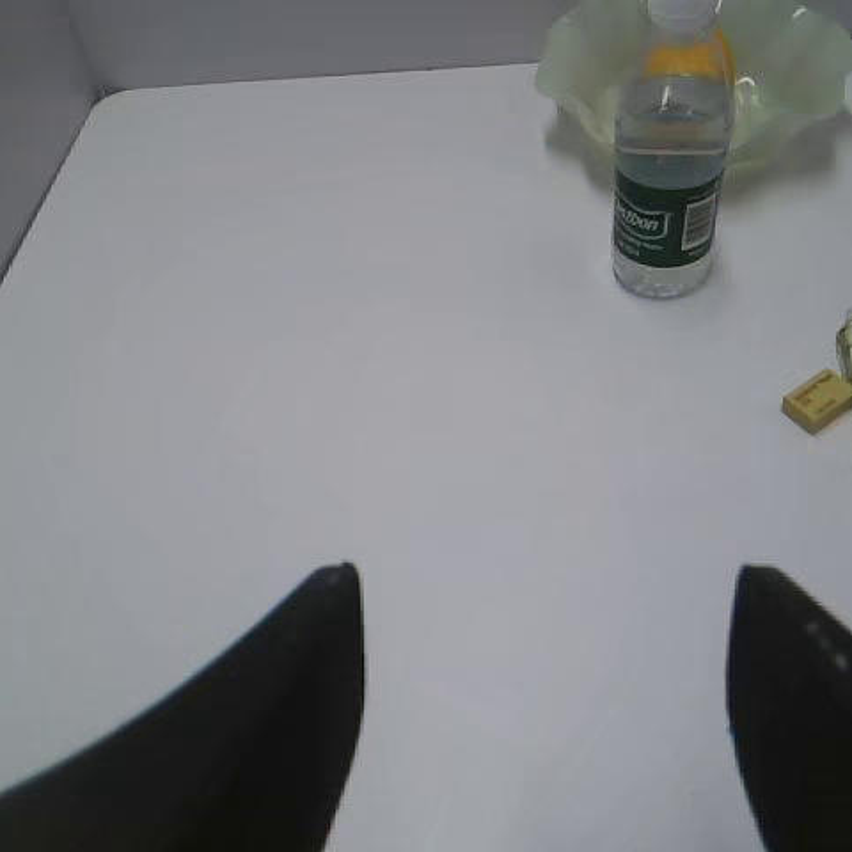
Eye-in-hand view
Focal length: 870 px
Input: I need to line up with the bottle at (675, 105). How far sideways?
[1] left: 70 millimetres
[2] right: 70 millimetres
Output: [2]
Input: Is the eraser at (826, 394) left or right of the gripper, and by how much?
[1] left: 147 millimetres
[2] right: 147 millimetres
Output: [2]
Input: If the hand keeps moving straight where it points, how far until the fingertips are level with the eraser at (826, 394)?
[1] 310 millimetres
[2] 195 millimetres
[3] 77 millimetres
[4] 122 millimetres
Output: [1]
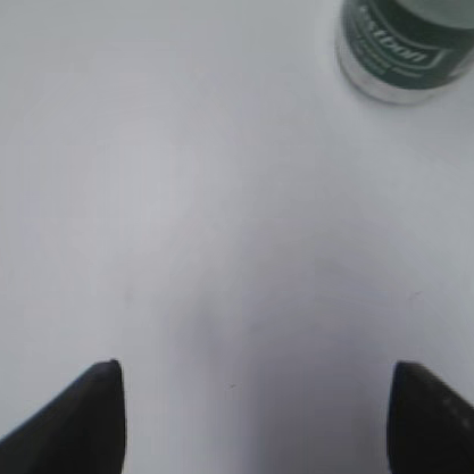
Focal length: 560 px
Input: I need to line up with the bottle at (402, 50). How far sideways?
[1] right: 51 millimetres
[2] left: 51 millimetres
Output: [1]
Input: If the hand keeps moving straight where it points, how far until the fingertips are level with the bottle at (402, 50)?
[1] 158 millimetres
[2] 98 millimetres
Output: [2]
